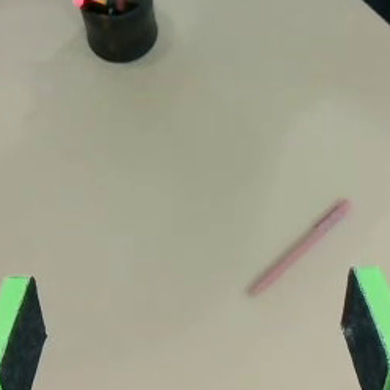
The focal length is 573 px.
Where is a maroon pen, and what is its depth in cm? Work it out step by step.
Location: (298, 246)
Endpoints: (249, 295), (349, 200)
Span in pixels = √((349 − 249)² + (295 − 200)²) = 138 px
Real span ≈ 14.2 cm
Distance from the camera = focal length × real span / span in pixels = 573 × 14.2 / 138 = 59.0 cm
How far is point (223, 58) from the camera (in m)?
0.642
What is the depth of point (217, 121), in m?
0.615
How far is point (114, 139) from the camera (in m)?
0.609
